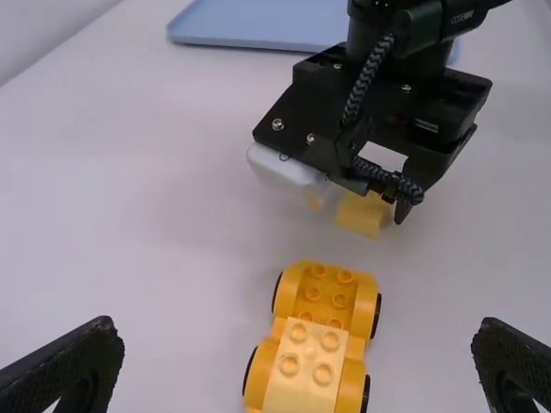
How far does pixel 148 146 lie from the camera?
0.348m

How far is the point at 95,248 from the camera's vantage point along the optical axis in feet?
0.897

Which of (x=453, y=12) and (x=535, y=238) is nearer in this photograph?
(x=453, y=12)

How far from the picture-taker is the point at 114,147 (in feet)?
1.152

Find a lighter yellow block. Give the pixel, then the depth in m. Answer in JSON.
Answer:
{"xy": [306, 375], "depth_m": 0.169}

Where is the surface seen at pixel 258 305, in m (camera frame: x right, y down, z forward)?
(-0.010, 0.063, 0.236)

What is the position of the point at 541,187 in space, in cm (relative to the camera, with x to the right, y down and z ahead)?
(21.7, -1.6, 28.8)

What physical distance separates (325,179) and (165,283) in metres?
0.142

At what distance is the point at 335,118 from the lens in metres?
0.169

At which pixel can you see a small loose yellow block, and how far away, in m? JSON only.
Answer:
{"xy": [360, 215], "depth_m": 0.259}

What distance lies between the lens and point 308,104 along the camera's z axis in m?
0.178

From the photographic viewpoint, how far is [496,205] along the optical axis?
0.279 meters

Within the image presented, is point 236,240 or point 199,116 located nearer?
point 236,240

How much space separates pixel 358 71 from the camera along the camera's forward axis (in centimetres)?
19.4

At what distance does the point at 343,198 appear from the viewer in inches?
10.67

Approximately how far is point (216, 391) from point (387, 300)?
0.116m

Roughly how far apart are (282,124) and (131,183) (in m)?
0.190

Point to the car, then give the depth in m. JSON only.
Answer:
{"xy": [337, 298], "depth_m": 0.213}

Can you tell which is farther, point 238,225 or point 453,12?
point 238,225

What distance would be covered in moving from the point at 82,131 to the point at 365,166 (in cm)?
31.0
